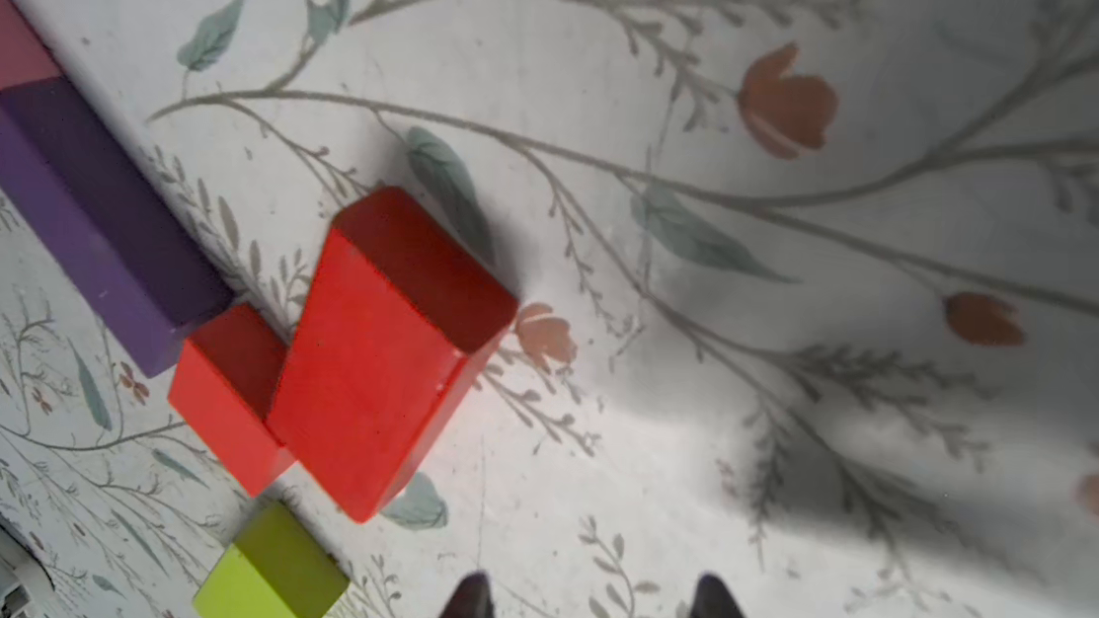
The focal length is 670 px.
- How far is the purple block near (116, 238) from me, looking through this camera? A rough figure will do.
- 14 cm
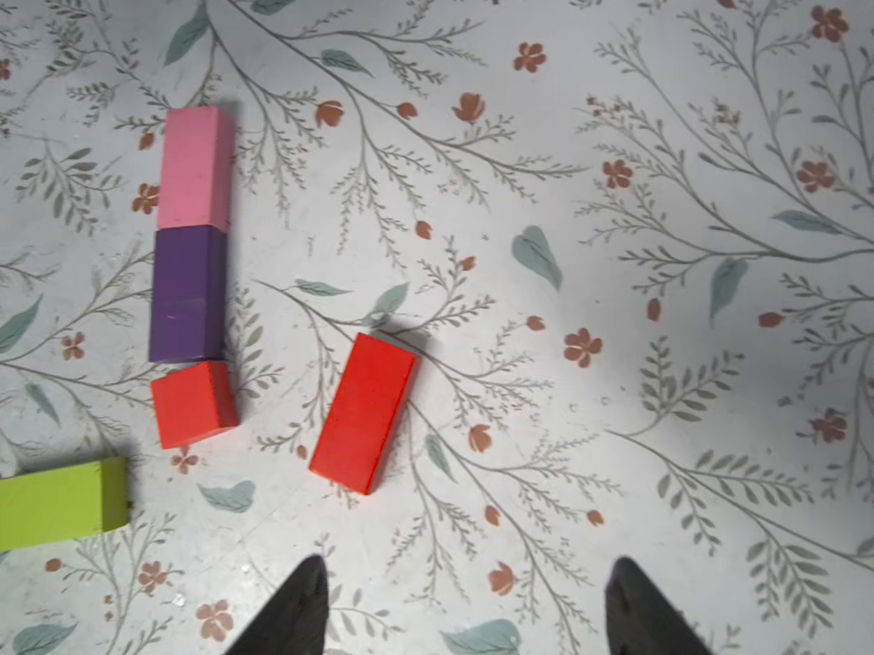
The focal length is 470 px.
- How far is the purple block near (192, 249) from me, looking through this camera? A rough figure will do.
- 22 cm
